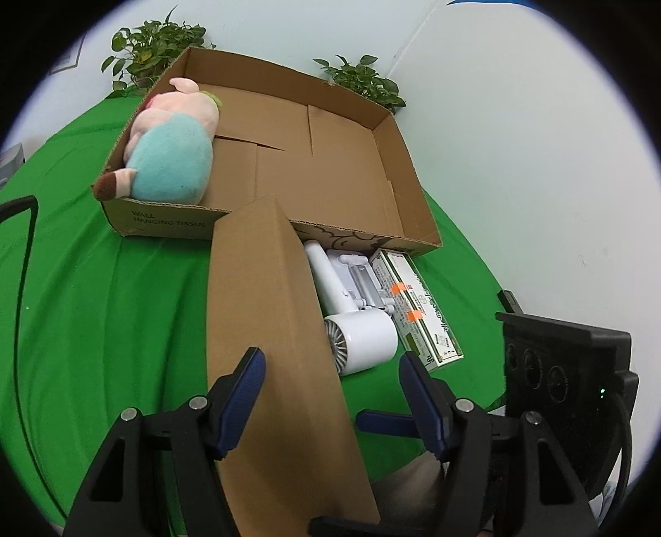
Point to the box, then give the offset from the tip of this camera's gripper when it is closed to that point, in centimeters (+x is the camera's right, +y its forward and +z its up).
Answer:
(397, 165), offset (13.3, 34.7, 28.5)

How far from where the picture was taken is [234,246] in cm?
19.2

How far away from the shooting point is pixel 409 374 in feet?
0.322

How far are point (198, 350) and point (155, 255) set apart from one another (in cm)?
11.6

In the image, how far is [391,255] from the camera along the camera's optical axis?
35.5 cm

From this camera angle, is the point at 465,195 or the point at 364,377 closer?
the point at 364,377

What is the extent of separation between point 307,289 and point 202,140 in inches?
6.99

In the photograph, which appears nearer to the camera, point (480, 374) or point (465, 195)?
point (480, 374)

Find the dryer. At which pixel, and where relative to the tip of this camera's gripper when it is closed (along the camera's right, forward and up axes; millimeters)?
(364, 341), offset (27, 87, -13)

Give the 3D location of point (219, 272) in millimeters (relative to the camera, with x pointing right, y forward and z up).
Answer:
(-88, 184, 11)

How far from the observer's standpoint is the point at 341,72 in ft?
2.920

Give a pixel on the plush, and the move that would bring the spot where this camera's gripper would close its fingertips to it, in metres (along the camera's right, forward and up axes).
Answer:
[170, 155], offset (-0.143, 0.038, 0.150)

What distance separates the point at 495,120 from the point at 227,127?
2.674 ft

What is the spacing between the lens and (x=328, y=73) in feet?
3.110

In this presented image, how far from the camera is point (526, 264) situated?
22.02 inches

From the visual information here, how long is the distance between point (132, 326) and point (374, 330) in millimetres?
221

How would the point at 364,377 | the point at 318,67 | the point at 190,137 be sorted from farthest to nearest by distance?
1. the point at 318,67
2. the point at 364,377
3. the point at 190,137

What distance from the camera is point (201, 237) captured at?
25.2 cm

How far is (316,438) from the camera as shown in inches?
4.39

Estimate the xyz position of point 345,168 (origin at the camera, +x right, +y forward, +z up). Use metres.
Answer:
(0.023, 0.425, 0.211)
